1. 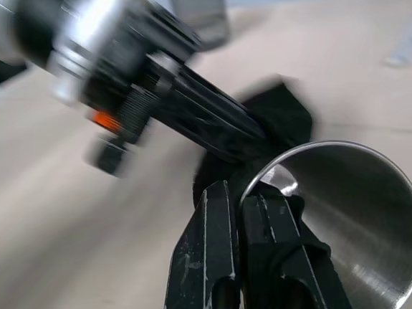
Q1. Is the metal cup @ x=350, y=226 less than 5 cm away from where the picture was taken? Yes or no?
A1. No

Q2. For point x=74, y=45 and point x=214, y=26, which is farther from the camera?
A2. Point x=214, y=26

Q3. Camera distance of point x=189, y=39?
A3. About 11.9 cm

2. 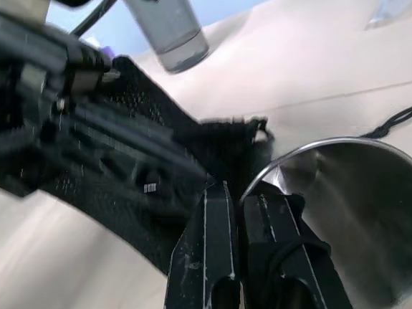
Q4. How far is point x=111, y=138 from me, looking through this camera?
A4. About 9.4 cm

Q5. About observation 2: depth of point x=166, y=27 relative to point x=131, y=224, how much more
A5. About 31.4 cm

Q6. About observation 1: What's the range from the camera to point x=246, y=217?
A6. About 6.9 cm

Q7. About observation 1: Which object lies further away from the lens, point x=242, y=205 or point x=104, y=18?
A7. Point x=104, y=18

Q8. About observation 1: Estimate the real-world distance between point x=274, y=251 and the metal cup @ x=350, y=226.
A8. About 6.4 cm

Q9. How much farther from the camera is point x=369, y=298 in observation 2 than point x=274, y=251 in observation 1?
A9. 2.7 cm

